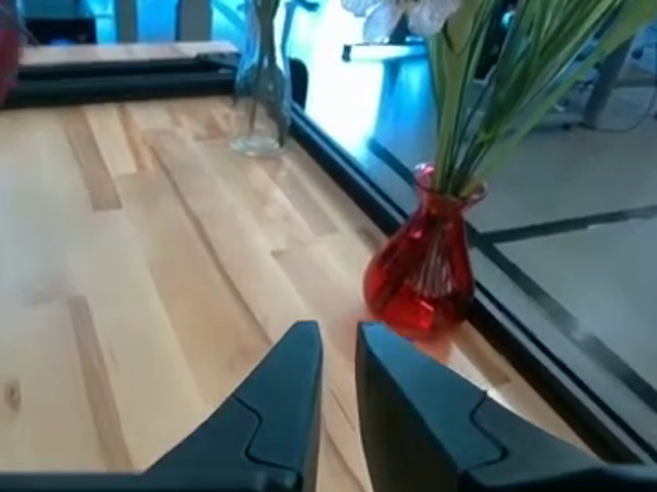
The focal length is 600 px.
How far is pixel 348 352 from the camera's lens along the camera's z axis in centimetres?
36.0

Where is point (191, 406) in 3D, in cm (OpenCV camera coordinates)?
(-7.2, 8.5, 30.9)

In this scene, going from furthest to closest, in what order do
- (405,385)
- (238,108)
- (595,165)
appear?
(595,165), (238,108), (405,385)

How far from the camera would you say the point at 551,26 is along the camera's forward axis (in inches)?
11.84

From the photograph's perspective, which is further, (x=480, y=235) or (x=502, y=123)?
(x=480, y=235)

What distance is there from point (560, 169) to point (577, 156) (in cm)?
19.8

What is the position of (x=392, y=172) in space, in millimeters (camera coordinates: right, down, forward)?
(252, -291, 2388)

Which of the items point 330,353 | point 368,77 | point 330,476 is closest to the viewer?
point 330,476

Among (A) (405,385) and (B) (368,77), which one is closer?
(A) (405,385)

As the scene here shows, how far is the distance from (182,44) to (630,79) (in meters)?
2.995

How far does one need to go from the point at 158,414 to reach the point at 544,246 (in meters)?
1.985

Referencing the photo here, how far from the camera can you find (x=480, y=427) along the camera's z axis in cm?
6.8

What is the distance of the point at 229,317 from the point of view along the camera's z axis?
0.368 metres

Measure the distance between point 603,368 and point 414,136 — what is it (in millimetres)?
1416

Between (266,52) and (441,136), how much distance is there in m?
0.257

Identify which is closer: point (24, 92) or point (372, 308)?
point (372, 308)

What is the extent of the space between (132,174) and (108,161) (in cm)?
3.2

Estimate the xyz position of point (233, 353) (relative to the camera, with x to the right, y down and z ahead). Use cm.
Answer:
(-5.6, 6.3, 34.4)

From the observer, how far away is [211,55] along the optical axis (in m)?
0.691

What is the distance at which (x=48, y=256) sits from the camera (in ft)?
1.282

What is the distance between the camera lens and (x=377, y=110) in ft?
9.576

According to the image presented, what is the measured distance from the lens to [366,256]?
44.4 centimetres

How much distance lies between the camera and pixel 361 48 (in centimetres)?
366.9
